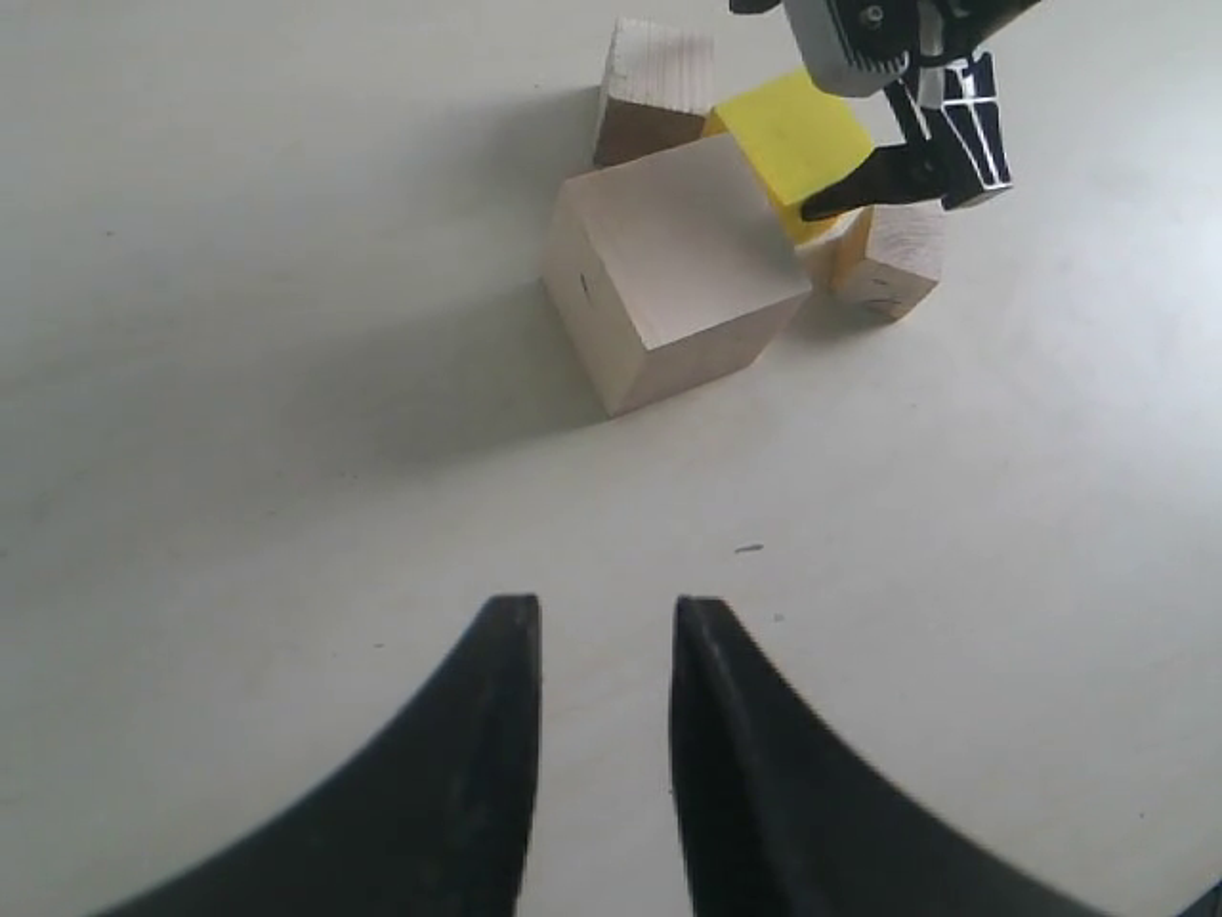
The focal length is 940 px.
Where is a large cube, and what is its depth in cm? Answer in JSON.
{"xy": [673, 272], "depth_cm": 37.4}
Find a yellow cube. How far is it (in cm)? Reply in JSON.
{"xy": [799, 134], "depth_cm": 43.2}
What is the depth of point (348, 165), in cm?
45.8
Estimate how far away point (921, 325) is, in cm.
48.0
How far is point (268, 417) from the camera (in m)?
0.406
